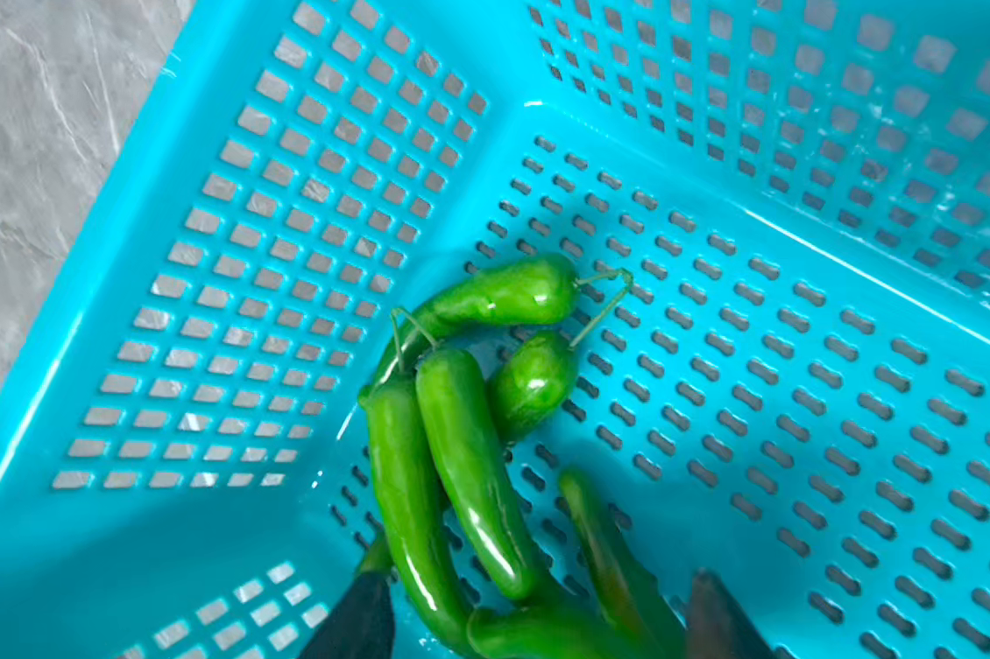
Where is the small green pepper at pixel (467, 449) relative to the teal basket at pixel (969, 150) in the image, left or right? left
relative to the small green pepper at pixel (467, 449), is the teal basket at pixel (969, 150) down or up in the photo up
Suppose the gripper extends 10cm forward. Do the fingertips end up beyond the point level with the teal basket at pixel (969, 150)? Yes
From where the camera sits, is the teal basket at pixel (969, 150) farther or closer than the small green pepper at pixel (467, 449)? closer
